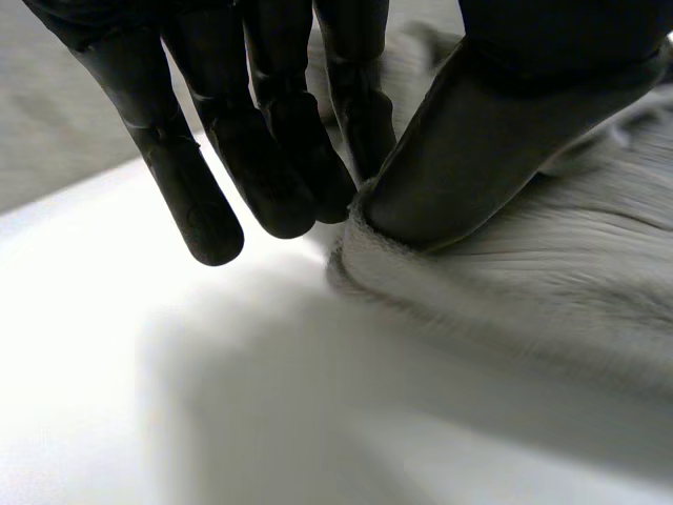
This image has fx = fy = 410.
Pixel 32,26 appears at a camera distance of 503 millimeters.
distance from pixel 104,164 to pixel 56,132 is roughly 69 millimeters
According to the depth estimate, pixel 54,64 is 525 millimeters from the camera.
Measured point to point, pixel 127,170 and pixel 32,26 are 195 millimeters apart.
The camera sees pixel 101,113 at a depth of 573 millimeters.
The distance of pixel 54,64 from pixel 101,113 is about 74 millimeters.
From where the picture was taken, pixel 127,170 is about 571 millimeters away.
